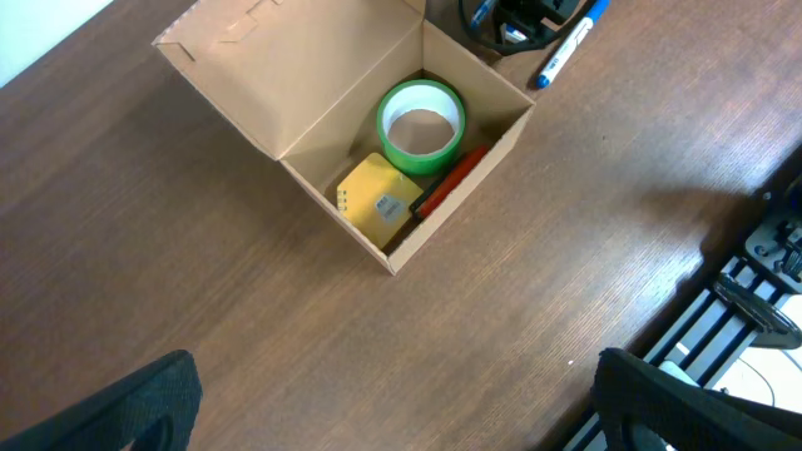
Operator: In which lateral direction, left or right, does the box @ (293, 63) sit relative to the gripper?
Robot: Left.
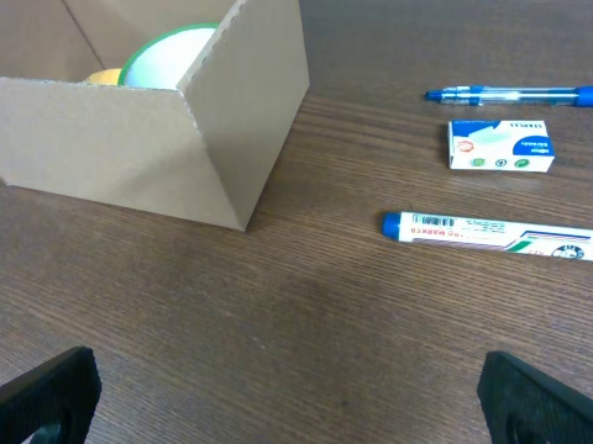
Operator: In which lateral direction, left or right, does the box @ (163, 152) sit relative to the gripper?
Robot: Left.
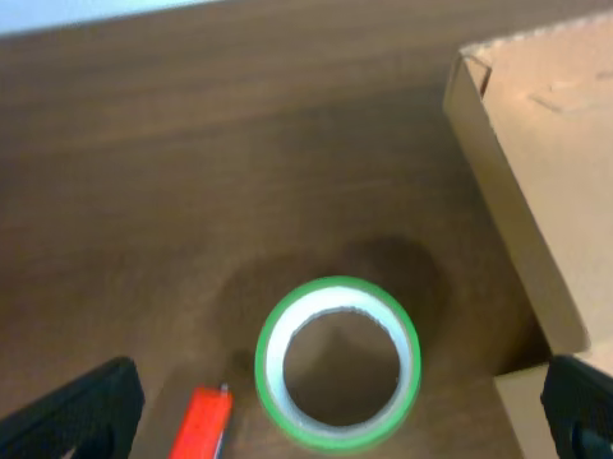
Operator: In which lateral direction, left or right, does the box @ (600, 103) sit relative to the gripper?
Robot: Right.
